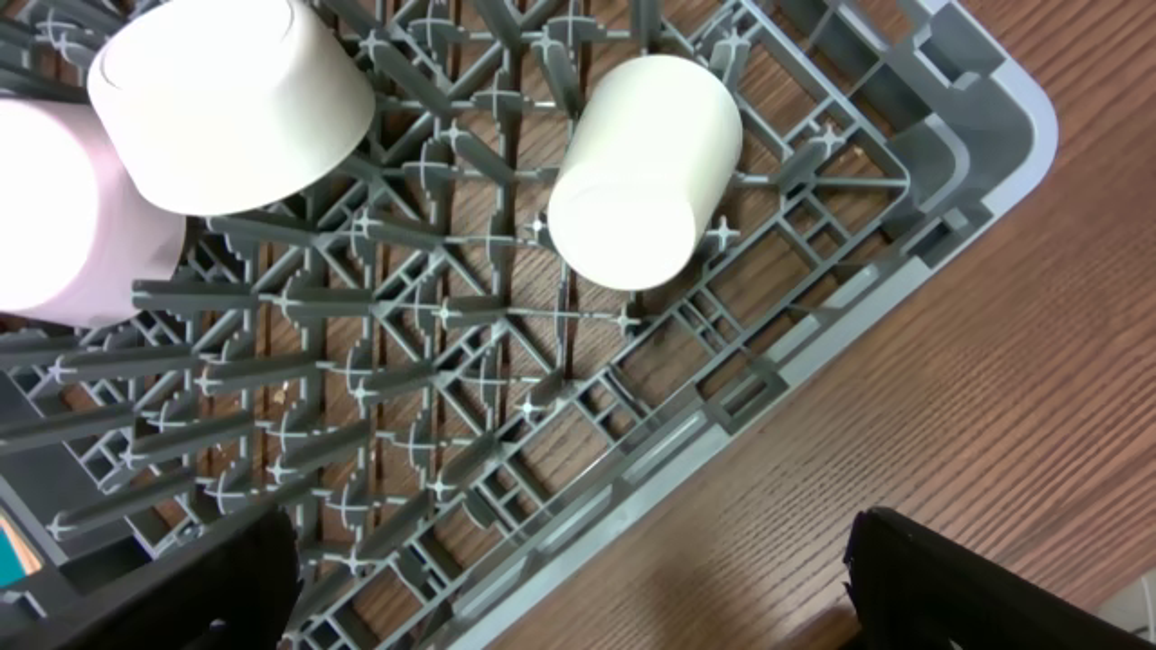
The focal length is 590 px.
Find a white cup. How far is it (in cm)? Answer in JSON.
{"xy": [230, 91], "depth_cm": 23.8}
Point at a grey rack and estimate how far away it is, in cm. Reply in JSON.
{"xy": [472, 450], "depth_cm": 29.3}
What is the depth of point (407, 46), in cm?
32.6
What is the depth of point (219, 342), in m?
0.350
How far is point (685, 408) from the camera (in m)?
0.273
